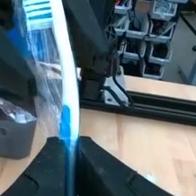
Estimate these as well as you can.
1. How much distance separates the camera from the wrapped blue toothbrush at x=47, y=43?
0.12 m.
2. How much distance separates the camera from the point at x=148, y=74?
2.40 m.
3. How much distance separates the camera from the point at x=138, y=64?
2.32 m.
4. How much distance separates the camera from the point at x=186, y=83?
2.76 m.
5. How much distance separates the camera from the point at x=167, y=167?
0.53 m.
6. How much distance separates the camera from the point at x=139, y=42?
2.25 m.
7. Which is the far one, the point at x=184, y=93 or the point at x=21, y=84?
The point at x=184, y=93.
